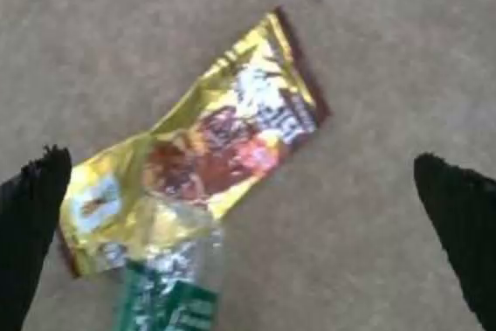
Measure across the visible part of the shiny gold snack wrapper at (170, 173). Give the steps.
Actual span ≈ 19.5 cm
Edges: (68, 255), (306, 66)
Span in pixels = √((306 − 68)² + (255 − 66)²) = 304 px
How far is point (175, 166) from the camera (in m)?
0.303
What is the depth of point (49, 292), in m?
0.285
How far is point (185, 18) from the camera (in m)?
0.339
